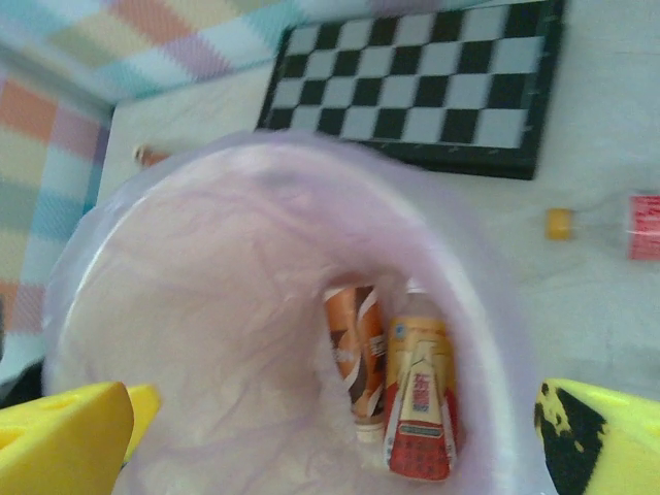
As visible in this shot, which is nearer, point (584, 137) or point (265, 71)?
point (584, 137)

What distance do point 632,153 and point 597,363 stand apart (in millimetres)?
203

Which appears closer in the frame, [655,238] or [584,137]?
[655,238]

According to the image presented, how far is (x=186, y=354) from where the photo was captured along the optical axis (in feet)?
1.07

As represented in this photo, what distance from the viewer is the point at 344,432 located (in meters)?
0.43

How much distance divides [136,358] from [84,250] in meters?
0.08

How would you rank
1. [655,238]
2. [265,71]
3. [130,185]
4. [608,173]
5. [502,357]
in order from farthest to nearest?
1. [265,71]
2. [608,173]
3. [655,238]
4. [130,185]
5. [502,357]

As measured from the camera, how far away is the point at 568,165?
1.343 ft

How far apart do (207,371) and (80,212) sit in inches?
25.00

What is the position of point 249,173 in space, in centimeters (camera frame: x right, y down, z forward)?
(-4.4, -4.4, 23.6)

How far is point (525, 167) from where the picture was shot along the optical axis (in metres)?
0.40

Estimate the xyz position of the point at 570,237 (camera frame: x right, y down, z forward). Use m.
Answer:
(0.242, -0.011, 0.395)

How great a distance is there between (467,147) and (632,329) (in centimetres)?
22.6

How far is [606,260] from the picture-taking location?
378mm

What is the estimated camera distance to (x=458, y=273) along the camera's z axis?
147 millimetres

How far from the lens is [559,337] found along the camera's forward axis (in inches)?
15.10

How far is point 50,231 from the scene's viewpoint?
0.76m

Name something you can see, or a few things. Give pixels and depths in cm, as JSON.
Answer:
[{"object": "yellow-and-red-labelled bottle", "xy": [418, 413], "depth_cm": 35.9}, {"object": "orange-and-brown-labelled bottle", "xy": [351, 351], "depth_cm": 41.6}]
